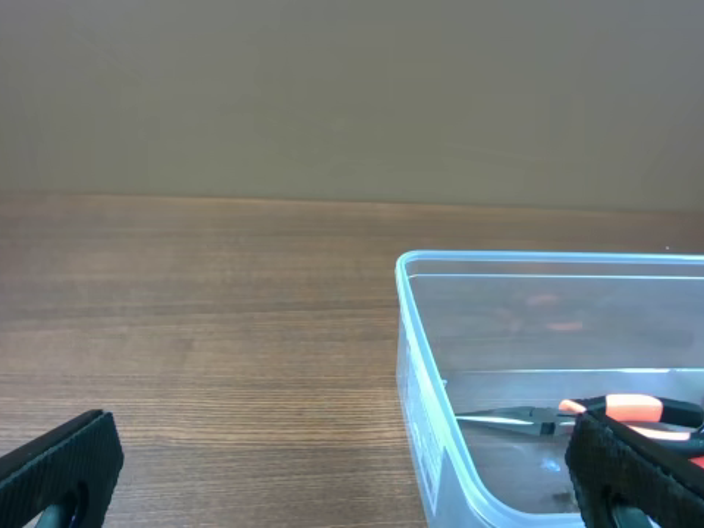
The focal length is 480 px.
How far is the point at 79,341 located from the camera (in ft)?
1.183

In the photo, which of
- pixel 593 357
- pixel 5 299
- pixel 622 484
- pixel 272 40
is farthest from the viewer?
pixel 272 40

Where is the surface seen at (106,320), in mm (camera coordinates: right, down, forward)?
(-200, 46, 383)

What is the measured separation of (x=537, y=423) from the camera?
0.998ft

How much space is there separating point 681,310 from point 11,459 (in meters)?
0.409

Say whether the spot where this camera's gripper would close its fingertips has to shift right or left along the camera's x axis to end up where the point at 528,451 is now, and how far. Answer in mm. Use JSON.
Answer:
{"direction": "right", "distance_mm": 114}

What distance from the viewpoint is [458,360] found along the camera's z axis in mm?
355

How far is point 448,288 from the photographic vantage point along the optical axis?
32.0cm

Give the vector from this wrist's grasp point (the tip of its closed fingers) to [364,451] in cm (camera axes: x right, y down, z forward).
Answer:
(0.9, 8.2, 19.9)

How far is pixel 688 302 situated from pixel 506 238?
0.758 ft

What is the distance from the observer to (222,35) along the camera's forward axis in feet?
1.690

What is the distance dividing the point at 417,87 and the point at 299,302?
0.999 feet

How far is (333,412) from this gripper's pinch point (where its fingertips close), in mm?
232

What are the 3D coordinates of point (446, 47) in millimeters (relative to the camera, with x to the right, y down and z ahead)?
(107, -246, 540)

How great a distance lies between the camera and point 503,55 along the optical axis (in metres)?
0.550

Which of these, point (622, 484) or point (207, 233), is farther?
point (207, 233)

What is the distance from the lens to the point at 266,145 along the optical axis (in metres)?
0.582

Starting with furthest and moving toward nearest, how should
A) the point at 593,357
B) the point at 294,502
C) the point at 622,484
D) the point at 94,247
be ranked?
the point at 94,247
the point at 593,357
the point at 294,502
the point at 622,484

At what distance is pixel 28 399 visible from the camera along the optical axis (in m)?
0.308

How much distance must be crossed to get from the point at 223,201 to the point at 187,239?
0.104 metres

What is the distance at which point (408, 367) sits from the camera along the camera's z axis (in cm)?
28.2

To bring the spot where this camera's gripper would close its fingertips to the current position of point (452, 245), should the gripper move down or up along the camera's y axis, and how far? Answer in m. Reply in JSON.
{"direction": "up", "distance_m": 0.055}

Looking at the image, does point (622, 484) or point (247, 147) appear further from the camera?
point (247, 147)

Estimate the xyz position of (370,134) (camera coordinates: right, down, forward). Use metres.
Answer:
(0.022, -0.159, 0.585)

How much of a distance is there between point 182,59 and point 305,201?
0.214 metres

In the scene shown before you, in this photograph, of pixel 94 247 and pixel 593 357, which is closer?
pixel 593 357

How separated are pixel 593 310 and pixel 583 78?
1.171 feet
